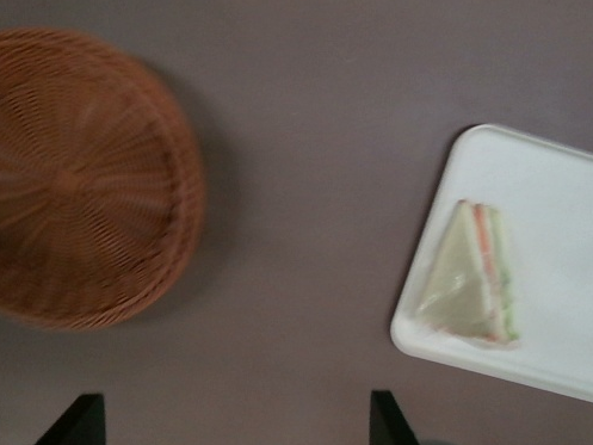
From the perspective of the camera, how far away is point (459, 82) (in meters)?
0.465

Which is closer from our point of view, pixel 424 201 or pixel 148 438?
pixel 424 201

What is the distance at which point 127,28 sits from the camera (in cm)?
46.1

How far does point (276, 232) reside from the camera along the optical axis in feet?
1.660

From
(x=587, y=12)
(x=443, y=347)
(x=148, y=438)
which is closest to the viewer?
(x=587, y=12)

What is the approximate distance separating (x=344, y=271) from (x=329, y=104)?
181mm

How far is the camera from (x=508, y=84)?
46.4cm

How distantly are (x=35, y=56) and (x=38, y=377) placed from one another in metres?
0.366

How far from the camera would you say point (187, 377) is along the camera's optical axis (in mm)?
548

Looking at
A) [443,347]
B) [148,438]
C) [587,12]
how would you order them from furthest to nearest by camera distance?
[148,438], [443,347], [587,12]

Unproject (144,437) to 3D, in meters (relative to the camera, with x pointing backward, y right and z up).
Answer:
(-0.568, -0.185, -0.262)

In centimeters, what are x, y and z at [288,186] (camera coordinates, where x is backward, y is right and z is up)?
(-49.4, -0.9, 3.8)

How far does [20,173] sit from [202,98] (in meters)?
0.206

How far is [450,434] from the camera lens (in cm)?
55.7

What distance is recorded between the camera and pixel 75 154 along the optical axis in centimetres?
47.8

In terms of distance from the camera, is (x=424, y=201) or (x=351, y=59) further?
(x=424, y=201)

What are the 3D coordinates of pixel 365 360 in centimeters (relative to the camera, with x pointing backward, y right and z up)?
(-53.9, 8.1, -16.1)

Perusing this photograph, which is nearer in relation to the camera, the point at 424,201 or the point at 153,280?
the point at 153,280

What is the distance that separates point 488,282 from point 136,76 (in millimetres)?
408

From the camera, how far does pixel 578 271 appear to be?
1.667 ft

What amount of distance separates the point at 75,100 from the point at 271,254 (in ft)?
0.837

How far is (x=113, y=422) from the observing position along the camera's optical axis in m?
0.565

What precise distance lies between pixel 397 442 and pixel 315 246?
0.396 m
